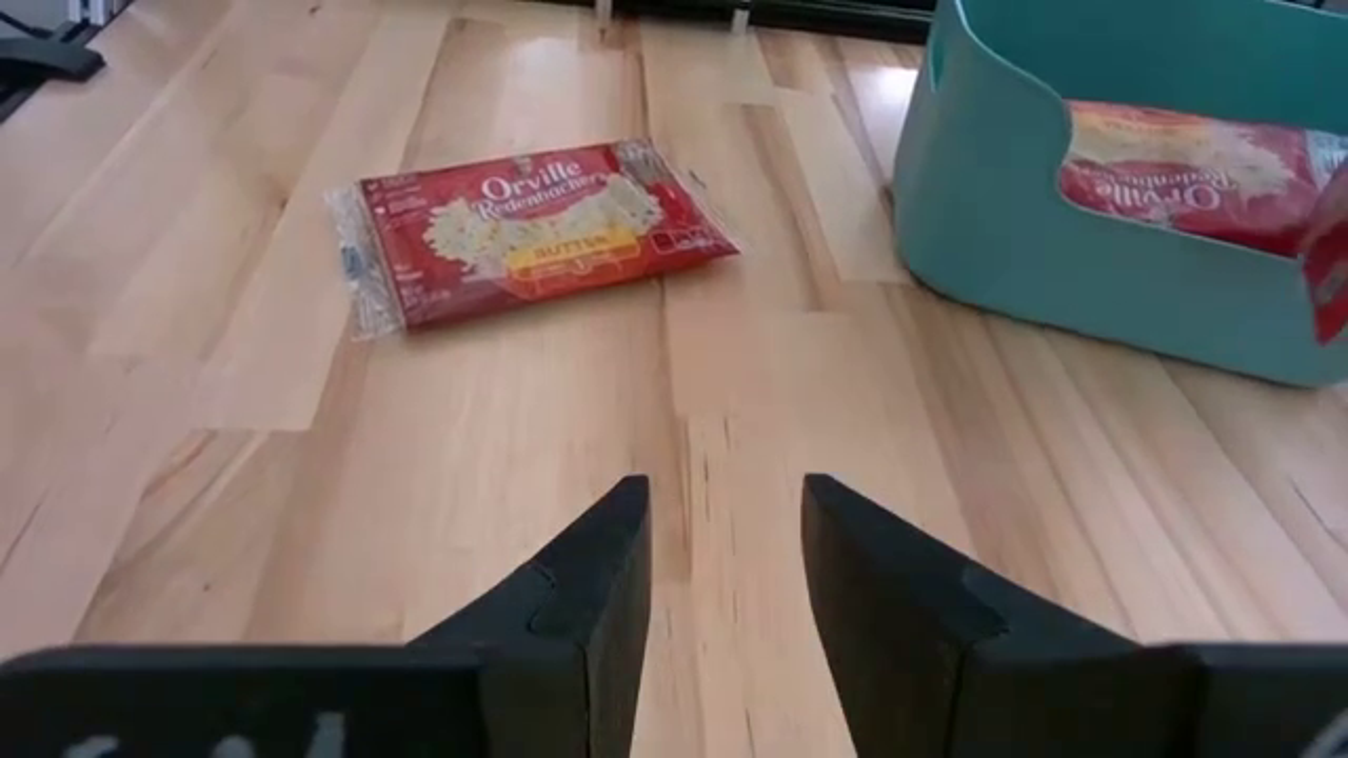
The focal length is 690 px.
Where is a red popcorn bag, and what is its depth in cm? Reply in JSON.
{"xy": [493, 234], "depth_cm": 31.8}
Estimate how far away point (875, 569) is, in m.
0.077
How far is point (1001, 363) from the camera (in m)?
0.329
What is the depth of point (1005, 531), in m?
0.266
